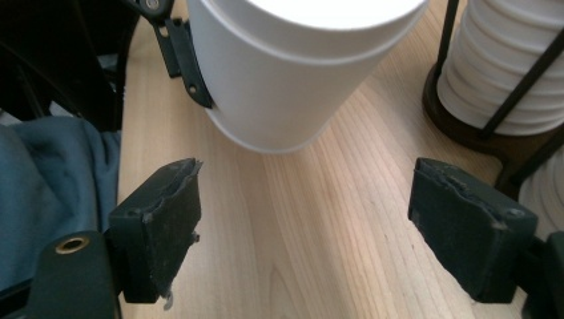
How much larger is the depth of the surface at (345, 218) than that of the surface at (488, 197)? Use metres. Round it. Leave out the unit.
0.14

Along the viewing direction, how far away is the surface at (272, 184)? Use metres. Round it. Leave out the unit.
0.23

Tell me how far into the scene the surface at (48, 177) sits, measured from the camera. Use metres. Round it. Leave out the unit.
0.25

